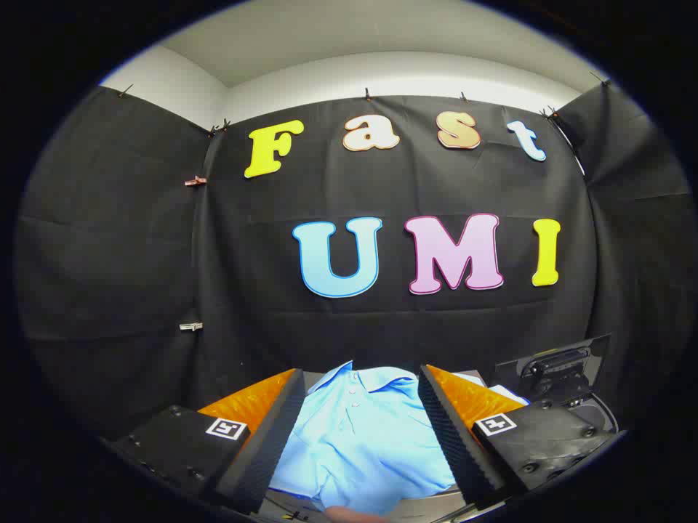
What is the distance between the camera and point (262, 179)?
37.1 inches
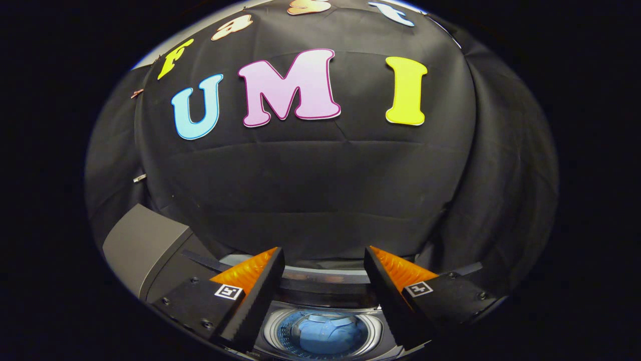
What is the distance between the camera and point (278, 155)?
23.0 inches
